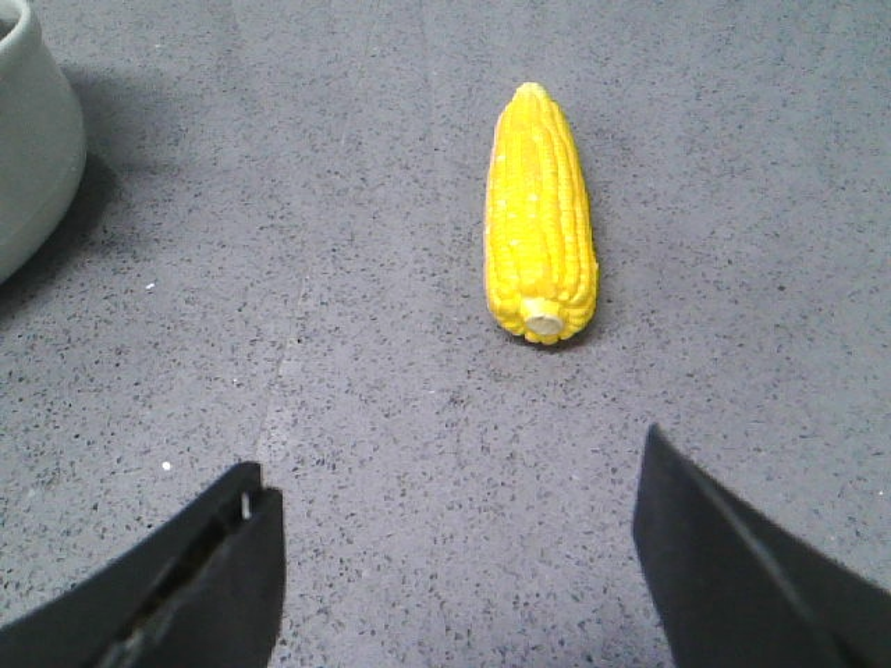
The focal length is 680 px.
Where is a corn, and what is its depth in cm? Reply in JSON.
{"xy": [539, 244], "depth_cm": 29.8}
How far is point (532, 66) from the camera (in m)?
0.47
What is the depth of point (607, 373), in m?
0.31
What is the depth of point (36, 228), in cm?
34.4
